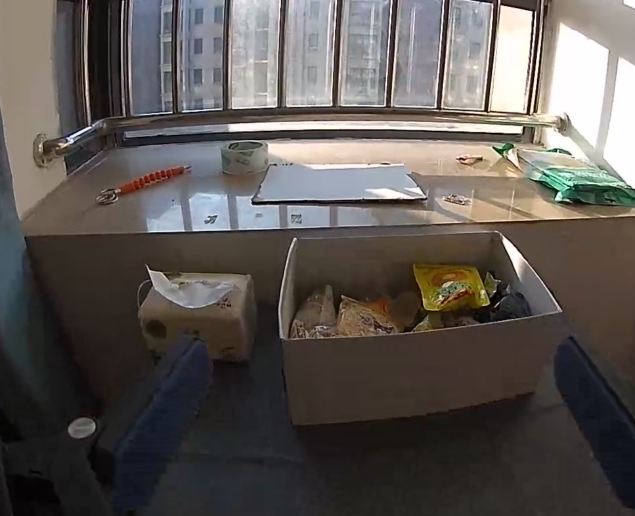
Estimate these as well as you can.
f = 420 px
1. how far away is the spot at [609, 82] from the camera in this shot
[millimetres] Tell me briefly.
The spot at [609, 82] appears at a camera distance of 721 millimetres.
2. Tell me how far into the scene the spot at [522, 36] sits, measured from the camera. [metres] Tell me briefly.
The depth of the spot at [522, 36] is 0.901 metres.
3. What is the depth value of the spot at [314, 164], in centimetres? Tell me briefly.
The camera sees the spot at [314, 164] at a depth of 84.5 centimetres.
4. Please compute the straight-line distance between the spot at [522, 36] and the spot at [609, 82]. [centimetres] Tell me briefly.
Taking depth into account, the spot at [522, 36] and the spot at [609, 82] are 29.5 centimetres apart.
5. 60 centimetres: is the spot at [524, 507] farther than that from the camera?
no
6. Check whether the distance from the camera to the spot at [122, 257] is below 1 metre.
yes
